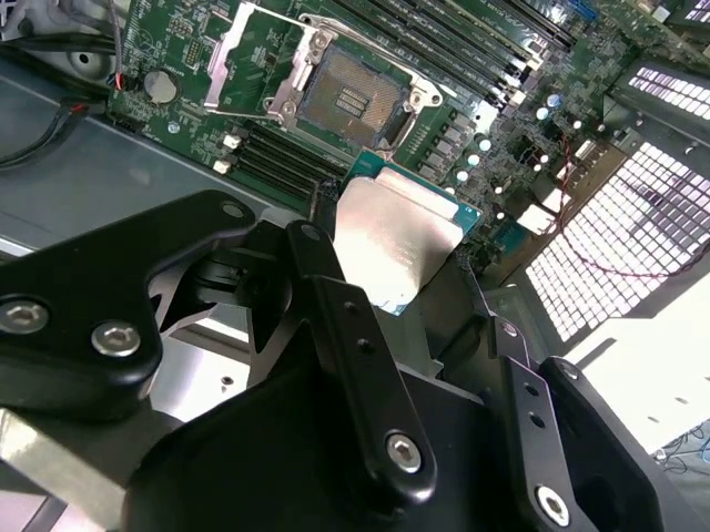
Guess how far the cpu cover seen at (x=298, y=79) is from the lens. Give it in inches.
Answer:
about 10.8 inches
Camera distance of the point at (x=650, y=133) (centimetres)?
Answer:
about 26.3 centimetres
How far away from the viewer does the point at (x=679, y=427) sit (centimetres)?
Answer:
about 53.3 centimetres
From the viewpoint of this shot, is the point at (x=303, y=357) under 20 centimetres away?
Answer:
yes
